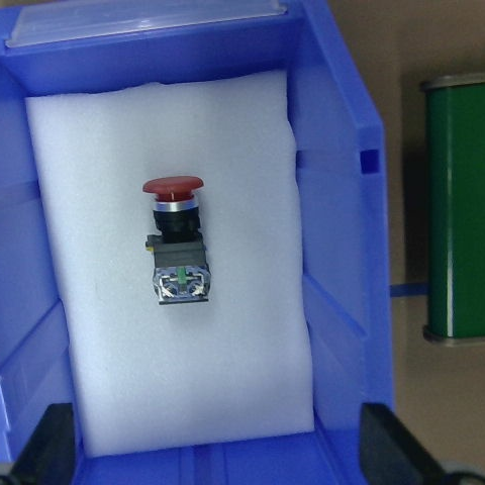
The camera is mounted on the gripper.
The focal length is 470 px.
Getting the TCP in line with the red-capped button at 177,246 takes 18mm left and 41mm up.
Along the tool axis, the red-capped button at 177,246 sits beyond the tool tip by 135mm.
